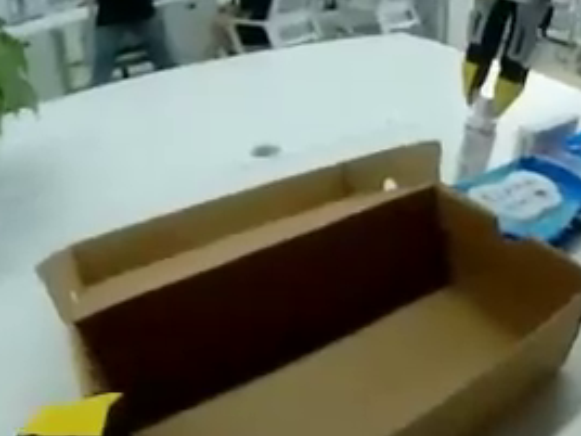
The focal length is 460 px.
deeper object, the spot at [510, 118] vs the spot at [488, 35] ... the spot at [510, 118]
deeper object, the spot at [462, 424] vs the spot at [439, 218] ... the spot at [439, 218]
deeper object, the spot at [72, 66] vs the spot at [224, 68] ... the spot at [72, 66]
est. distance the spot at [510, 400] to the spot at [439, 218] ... 0.161 m
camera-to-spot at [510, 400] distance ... 0.244 m
